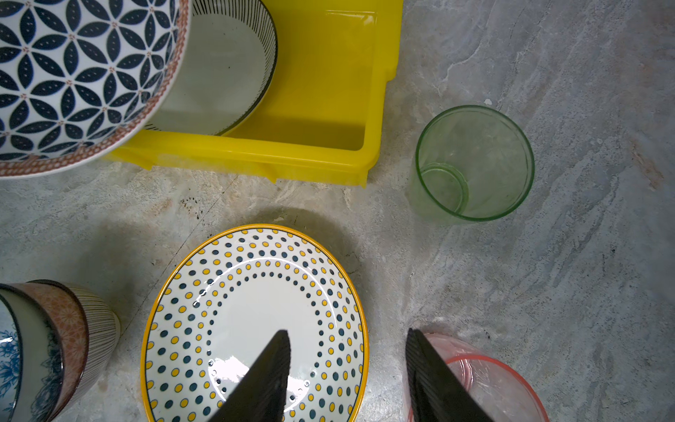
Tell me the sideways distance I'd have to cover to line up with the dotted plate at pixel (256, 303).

Left by 9.0 cm.

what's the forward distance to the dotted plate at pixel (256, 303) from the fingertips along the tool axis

11.4 cm.

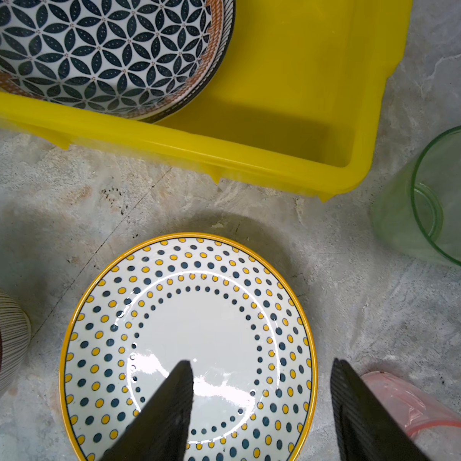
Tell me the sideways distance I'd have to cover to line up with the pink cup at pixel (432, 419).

Right by 9.7 cm.

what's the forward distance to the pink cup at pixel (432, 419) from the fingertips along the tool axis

2.2 cm.

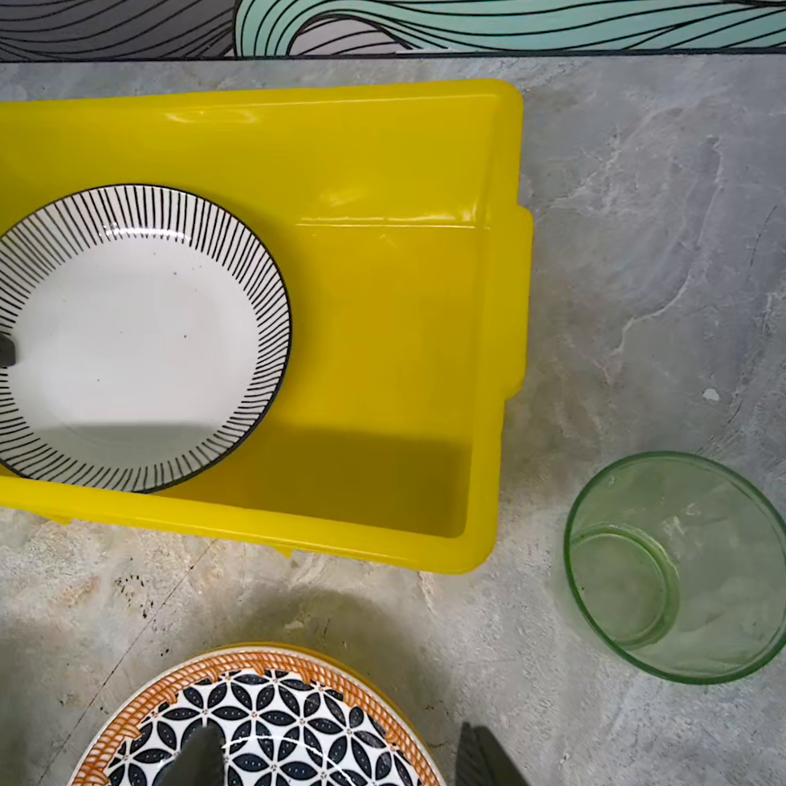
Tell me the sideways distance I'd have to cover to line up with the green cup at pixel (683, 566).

Right by 17.8 cm.

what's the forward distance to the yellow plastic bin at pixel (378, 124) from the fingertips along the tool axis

29.7 cm.

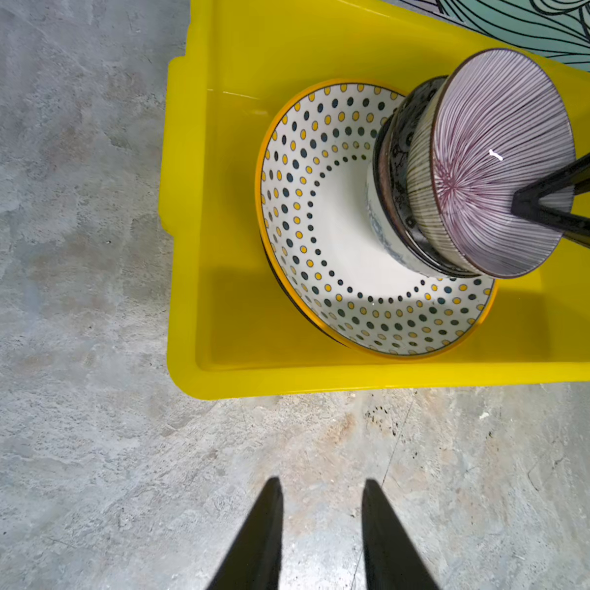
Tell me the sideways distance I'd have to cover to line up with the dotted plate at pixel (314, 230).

Left by 0.1 cm.

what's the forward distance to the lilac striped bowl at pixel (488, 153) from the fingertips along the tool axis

15.8 cm.

